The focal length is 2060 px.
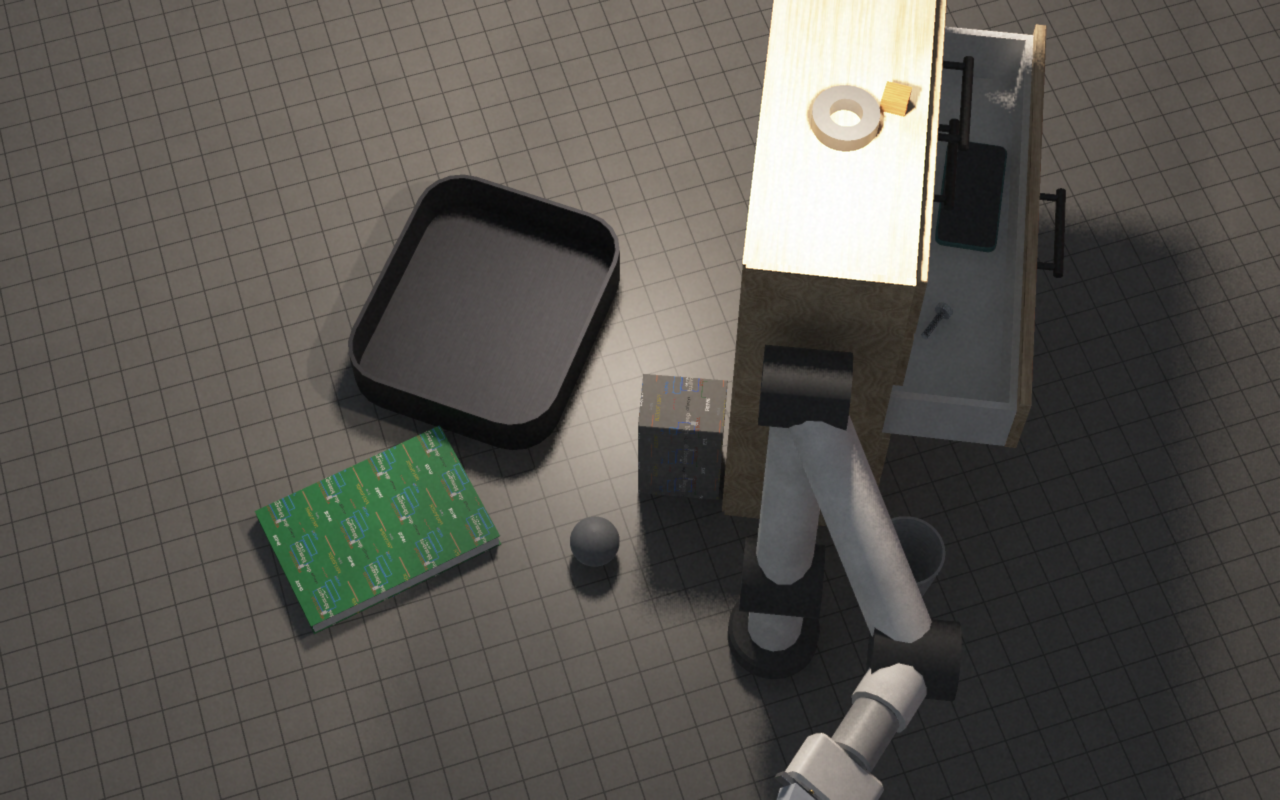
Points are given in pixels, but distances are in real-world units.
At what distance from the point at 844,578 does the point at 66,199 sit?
1.081 metres

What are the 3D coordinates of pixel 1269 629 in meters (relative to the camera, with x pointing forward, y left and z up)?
(2.313, -0.707, -0.258)

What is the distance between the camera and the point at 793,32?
6.649 feet

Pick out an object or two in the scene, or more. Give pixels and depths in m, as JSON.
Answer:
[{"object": "block", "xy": [895, 98], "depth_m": 1.966}]

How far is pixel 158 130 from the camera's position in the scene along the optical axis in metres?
2.632

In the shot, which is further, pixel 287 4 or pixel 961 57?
pixel 287 4

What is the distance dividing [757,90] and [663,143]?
14.8 cm

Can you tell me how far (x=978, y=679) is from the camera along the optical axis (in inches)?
89.98

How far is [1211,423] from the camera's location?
2435 millimetres

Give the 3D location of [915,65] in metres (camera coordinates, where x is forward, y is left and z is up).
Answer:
(2.008, -0.269, 0.326)

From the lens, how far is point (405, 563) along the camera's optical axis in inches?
91.50

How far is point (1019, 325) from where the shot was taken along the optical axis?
2.150 m

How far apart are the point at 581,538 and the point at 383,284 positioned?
410mm

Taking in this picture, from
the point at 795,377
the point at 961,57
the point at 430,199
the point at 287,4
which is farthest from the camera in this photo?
the point at 287,4

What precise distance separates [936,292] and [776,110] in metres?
0.373

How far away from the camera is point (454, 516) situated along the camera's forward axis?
2.351m

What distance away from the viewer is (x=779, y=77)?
2.001 m
